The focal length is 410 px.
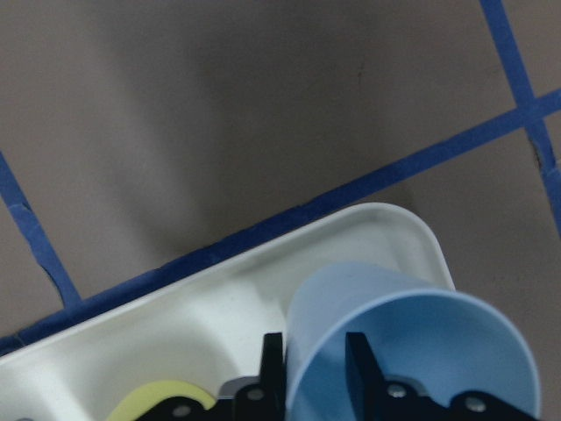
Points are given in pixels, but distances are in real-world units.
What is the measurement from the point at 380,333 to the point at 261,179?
0.308 ft

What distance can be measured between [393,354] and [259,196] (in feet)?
0.325

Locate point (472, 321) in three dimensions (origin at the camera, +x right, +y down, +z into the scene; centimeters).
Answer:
(7.9, 4.6, 16.9)

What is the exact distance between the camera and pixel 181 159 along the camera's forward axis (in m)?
0.189

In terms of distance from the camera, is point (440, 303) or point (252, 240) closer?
point (440, 303)

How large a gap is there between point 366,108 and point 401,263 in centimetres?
7.8

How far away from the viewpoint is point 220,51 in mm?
183

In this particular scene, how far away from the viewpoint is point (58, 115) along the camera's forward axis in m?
0.183

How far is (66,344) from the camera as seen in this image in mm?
197

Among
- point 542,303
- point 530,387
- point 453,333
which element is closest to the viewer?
point 530,387

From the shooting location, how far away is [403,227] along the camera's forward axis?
0.643 feet

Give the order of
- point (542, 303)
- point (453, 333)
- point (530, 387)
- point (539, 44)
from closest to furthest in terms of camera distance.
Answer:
point (530, 387)
point (453, 333)
point (539, 44)
point (542, 303)

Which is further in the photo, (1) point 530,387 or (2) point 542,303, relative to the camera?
(2) point 542,303

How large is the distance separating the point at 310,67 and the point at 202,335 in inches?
5.47

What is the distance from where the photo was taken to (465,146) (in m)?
0.199

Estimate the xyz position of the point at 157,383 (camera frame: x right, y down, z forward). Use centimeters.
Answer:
(-6.3, 8.6, 20.3)

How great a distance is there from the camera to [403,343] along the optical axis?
191 mm

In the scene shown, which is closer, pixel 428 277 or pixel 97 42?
pixel 97 42

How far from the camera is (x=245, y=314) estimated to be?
0.201m

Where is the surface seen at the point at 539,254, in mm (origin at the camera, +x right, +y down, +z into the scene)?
(133, 22, 210)

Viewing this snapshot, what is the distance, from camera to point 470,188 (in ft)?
0.663

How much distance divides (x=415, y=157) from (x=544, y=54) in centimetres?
7.9

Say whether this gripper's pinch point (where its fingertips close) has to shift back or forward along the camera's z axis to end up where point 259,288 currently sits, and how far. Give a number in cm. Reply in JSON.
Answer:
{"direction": "forward", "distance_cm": 3.9}

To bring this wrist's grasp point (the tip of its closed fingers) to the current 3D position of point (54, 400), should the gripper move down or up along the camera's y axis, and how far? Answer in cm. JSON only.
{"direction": "down", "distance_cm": 3.6}

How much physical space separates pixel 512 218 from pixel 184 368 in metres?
0.182

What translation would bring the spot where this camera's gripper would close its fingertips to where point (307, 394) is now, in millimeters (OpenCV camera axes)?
(-1, 26, 26)

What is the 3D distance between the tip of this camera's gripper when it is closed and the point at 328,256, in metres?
0.053
